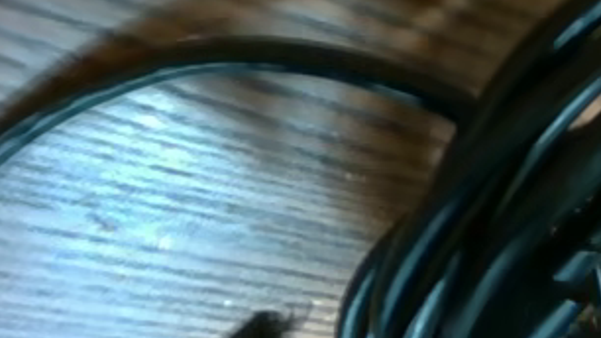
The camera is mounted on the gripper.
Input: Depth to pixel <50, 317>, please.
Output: Around 129 millimeters.
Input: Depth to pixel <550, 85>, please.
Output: Around 77 millimeters.
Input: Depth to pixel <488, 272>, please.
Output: Around 82 millimeters.
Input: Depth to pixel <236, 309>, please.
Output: Around 131 millimeters.
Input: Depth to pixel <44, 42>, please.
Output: Around 95 millimeters.
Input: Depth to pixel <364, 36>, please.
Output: Around 96 millimeters.
